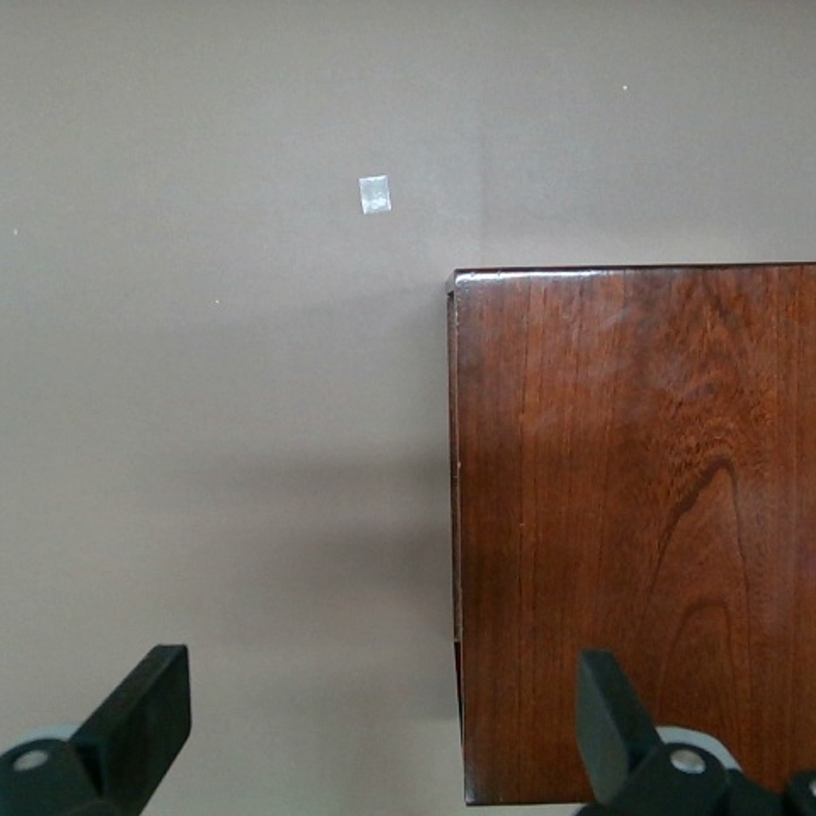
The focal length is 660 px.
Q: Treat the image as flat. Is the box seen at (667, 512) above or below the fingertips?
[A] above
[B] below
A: A
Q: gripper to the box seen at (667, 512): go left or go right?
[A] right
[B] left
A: A
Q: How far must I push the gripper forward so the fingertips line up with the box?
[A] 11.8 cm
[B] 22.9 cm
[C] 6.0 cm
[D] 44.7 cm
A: B
